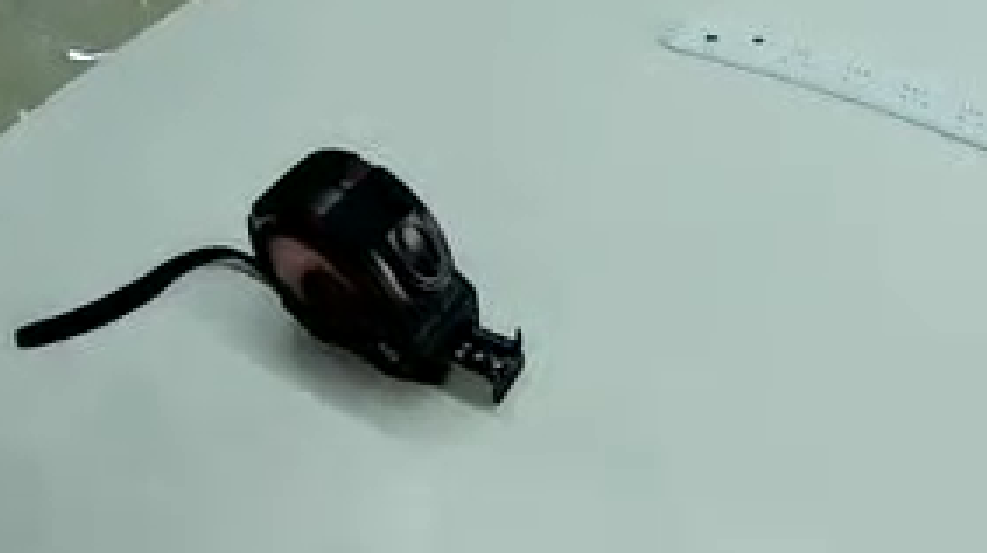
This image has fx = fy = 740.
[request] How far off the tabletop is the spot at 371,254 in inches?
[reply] Roughly 2.7 inches.
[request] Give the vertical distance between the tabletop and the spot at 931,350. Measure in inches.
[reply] Roughly 0.0 inches.
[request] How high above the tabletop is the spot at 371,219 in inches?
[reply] Roughly 3.0 inches.
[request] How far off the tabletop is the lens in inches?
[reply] Roughly 10.0 inches.
